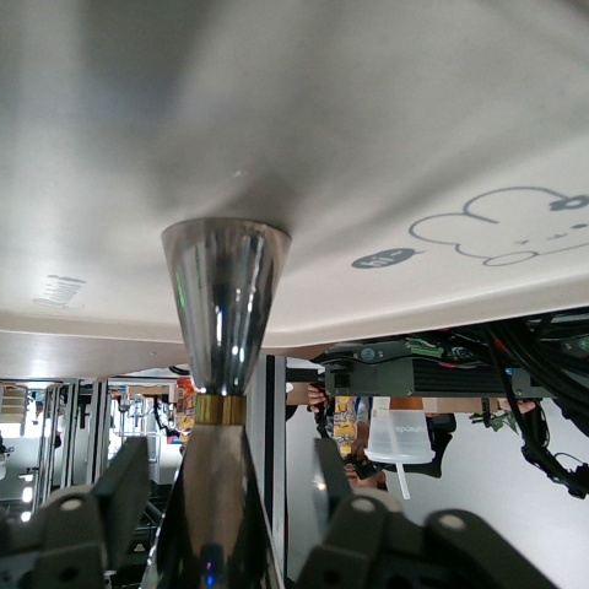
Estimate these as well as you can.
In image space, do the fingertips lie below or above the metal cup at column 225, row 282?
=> The fingertips appear below the metal cup at column 225, row 282 in the image.
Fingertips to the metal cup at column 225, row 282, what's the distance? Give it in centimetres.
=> 7.2 centimetres from the fingertips.
